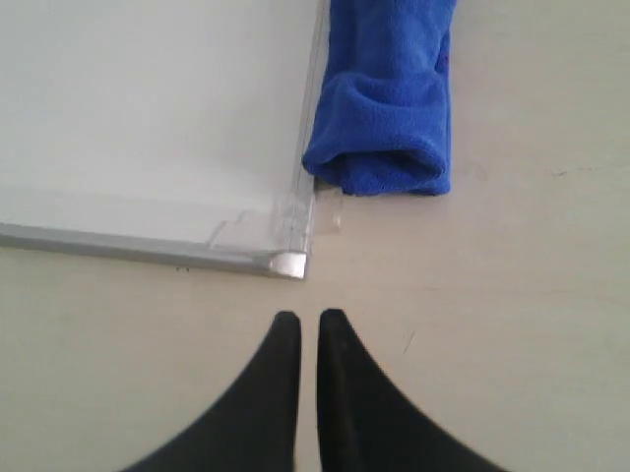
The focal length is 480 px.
The distance from the blue cloth at [389, 98] to point [256, 170] is 0.097 m.
Measured point to point, point [96, 349] and point [441, 168] are 0.231 m apart.
The camera sees point [256, 170] at a depth of 0.310 m.
